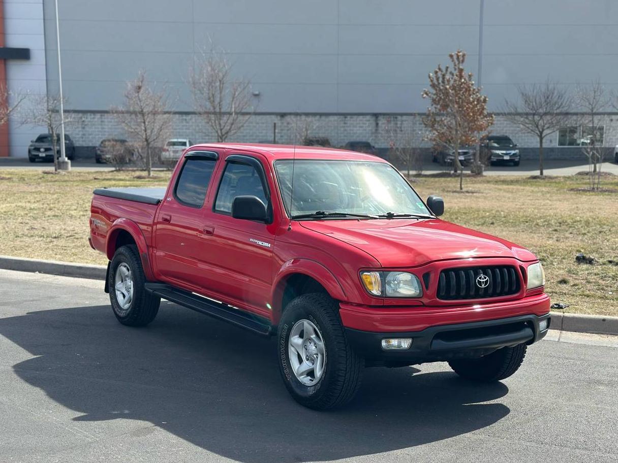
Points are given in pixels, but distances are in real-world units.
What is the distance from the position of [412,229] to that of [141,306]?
10.5 feet

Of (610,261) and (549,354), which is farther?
(610,261)

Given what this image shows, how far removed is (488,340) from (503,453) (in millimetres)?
785

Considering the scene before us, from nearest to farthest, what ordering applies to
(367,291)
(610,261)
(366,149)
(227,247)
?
1. (367,291)
2. (227,247)
3. (610,261)
4. (366,149)

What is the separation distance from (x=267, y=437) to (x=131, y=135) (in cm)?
3338

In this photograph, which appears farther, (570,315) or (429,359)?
(570,315)

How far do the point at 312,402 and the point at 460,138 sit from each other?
2684 cm

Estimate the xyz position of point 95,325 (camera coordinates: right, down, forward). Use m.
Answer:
(-2.27, 1.00, 7.68)

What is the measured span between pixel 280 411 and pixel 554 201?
1734 centimetres

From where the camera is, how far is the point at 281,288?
5.60 m

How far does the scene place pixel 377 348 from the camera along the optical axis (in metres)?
4.76

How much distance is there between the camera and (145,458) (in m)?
4.31

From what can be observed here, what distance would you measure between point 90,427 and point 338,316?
5.95 feet

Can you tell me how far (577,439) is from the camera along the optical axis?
4.79 metres

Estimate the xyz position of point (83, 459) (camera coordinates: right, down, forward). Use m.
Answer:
(-1.34, 1.35, 4.28)

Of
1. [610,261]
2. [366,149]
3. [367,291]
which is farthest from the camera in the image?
[366,149]

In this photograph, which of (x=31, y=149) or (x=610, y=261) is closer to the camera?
(x=610, y=261)

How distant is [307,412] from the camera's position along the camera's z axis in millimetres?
5172

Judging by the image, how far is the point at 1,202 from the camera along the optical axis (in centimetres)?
1930

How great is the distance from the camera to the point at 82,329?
24.5ft

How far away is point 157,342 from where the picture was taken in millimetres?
7082

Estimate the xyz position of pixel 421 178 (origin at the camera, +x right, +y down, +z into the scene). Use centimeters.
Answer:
(512, -241, 3278)

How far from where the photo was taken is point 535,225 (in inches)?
586
